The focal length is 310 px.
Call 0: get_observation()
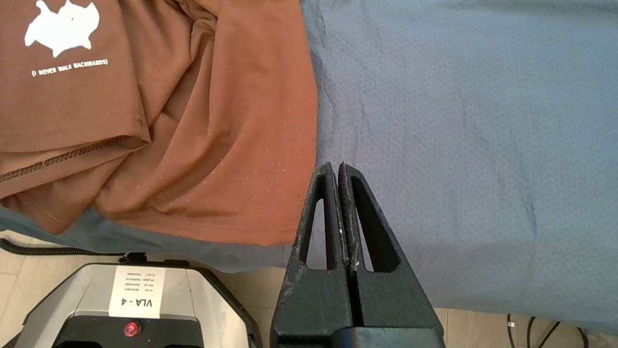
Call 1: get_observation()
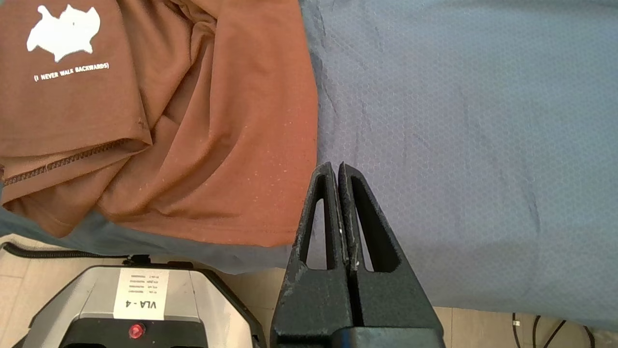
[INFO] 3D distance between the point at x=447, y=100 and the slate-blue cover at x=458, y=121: 2.9 cm
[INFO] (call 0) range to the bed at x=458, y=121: 36.5 cm
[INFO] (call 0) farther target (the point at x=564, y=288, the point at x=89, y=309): the point at x=89, y=309
